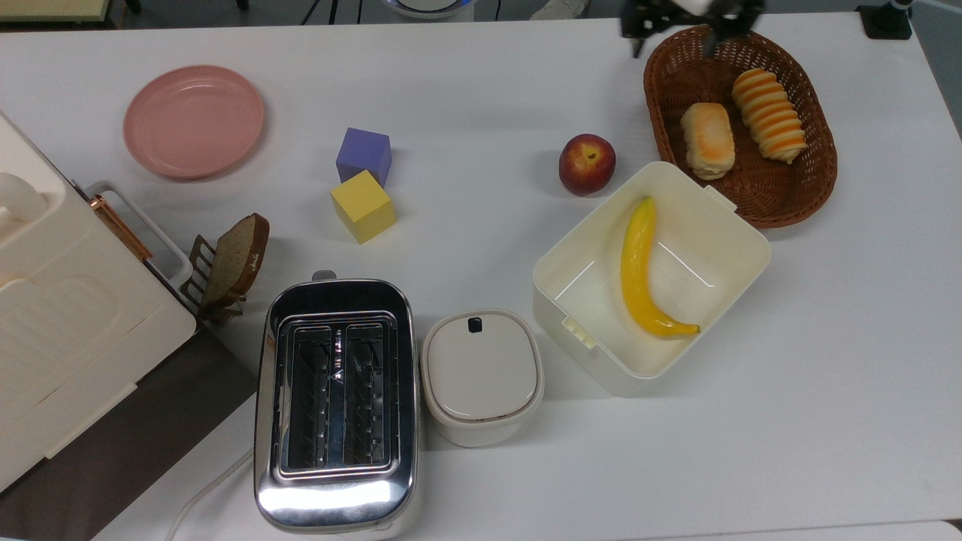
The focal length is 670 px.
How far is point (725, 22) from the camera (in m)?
0.756
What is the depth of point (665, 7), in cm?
70.5
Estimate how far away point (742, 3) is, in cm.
71.1
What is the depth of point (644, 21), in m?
0.753
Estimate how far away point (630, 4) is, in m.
0.722
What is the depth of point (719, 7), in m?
0.668
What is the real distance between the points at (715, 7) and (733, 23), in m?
0.100
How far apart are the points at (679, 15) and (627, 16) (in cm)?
5.4
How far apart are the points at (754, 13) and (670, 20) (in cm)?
8.9
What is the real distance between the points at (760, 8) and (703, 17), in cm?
5.6
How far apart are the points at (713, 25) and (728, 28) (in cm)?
3.7
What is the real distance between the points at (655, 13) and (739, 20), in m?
0.099
